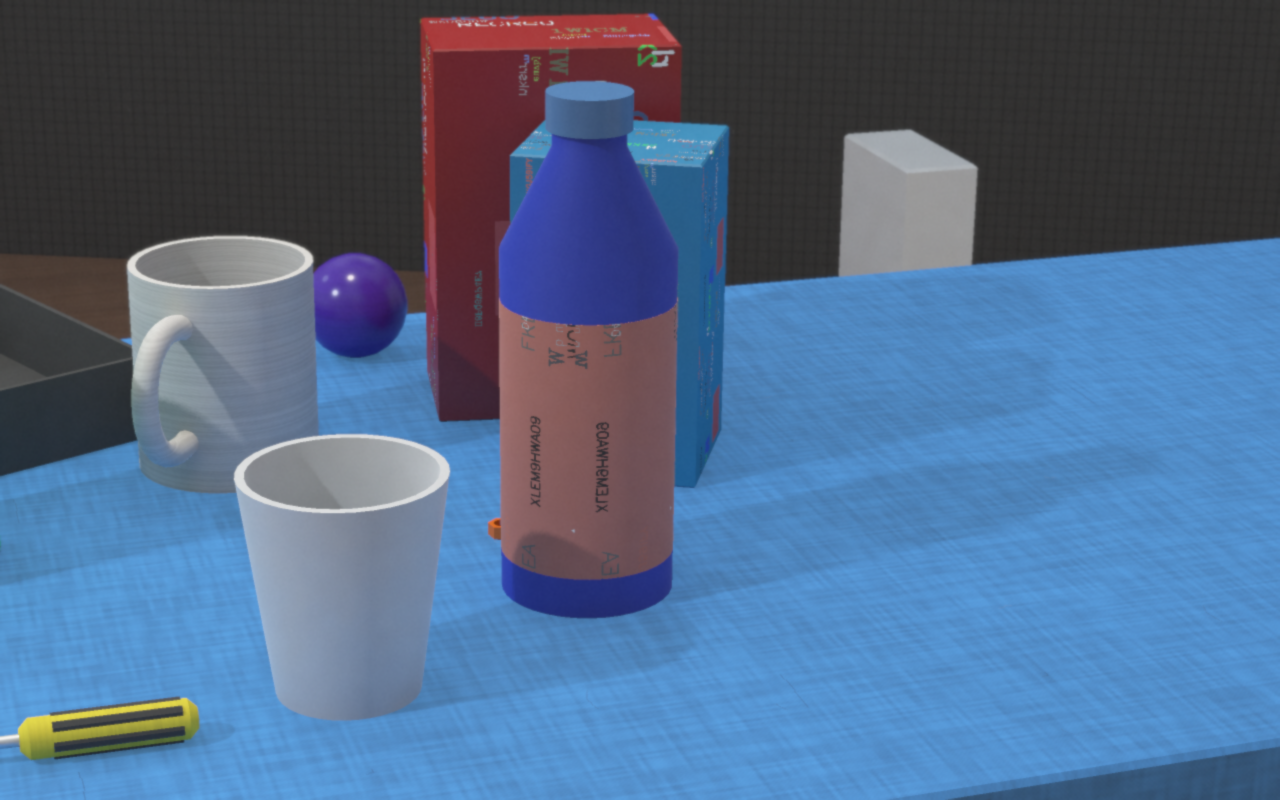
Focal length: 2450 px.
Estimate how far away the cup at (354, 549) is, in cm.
82.0
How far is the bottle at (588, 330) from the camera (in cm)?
85.8
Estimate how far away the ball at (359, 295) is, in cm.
110.7
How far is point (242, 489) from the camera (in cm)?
76.9
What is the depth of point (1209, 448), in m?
1.029
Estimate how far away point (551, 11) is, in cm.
431.8
